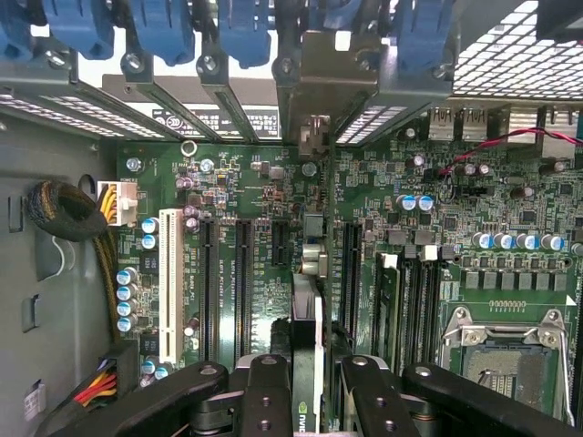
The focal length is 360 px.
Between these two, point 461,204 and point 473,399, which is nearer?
point 473,399

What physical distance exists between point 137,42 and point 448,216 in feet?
0.591

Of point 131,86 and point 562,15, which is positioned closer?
point 562,15

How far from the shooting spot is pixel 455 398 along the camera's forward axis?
0.086 meters

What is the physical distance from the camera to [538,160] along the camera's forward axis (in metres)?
0.205

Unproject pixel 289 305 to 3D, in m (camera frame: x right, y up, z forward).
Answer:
(-0.001, -0.048, 0.210)

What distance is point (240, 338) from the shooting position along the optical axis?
0.690ft

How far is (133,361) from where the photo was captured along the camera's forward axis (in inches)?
7.96

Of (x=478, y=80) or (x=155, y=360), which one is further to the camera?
(x=155, y=360)

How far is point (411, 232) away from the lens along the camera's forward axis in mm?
207

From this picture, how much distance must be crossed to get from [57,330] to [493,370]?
239 mm

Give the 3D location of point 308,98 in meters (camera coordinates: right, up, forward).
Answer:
(0.006, 0.040, 0.114)

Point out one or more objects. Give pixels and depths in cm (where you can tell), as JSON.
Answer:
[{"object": "long black connectors", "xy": [244, 274], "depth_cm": 20.9}, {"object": "gpu", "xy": [309, 319]}, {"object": "processor socket", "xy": [506, 356], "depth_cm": 21.2}, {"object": "motherboard", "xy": [256, 182], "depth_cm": 20.6}]

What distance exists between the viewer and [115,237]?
0.206 metres

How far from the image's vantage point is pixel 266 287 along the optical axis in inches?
8.25

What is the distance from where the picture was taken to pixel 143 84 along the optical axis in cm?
9.7

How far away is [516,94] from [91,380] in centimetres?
24.6

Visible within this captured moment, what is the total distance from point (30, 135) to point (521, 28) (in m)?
0.179
